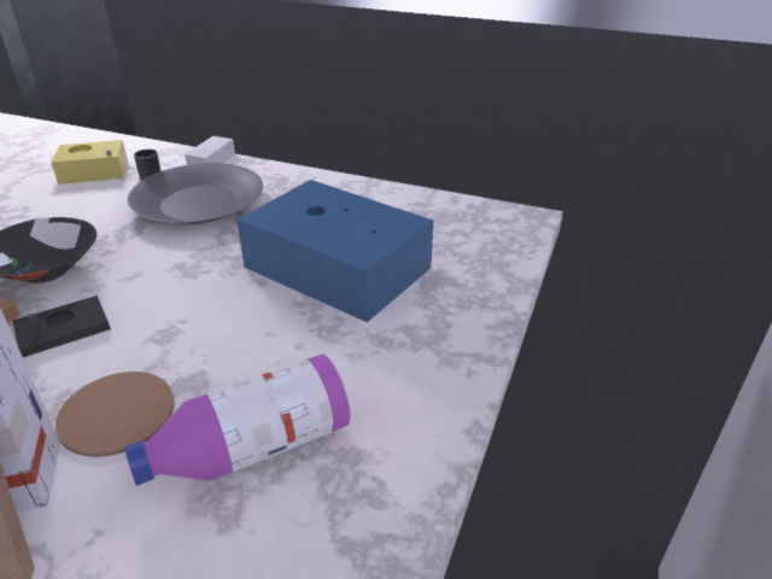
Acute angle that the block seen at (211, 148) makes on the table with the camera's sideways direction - 70 deg
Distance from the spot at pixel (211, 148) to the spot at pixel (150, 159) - 10.1 cm
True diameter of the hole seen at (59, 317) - 2.7 cm
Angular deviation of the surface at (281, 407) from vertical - 50 deg
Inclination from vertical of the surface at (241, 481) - 90 deg
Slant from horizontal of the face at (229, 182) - 24 deg
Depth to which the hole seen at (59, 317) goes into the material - 0.6 cm
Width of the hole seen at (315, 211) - 2.2 cm
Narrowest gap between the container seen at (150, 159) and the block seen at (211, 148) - 4.2 cm
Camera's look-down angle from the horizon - 35 deg
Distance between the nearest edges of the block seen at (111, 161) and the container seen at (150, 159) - 3.2 cm
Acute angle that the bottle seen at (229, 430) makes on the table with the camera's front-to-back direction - 61 deg
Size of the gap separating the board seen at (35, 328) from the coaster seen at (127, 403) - 7.2 cm
